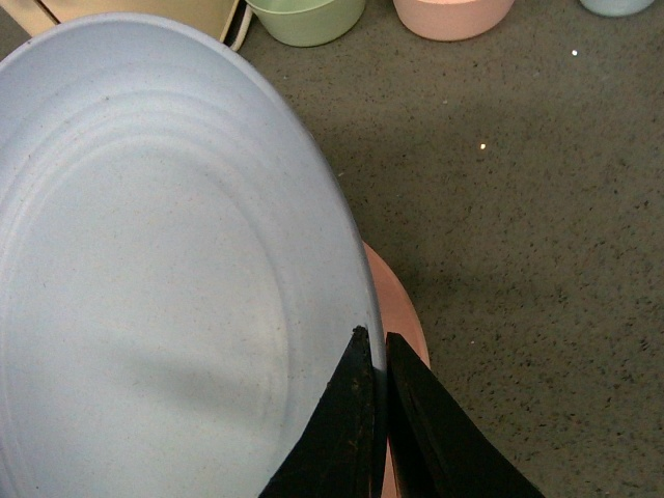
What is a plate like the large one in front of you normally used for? It is normally used for serving or holding food.
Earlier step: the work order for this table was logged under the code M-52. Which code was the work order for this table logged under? It was logged under the code M-52.
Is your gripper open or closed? Your gripper is closed on the rim of the plate.
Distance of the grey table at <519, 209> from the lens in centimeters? 27
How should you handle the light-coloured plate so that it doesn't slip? Grip its rim firmly and move it slowly and steadily.
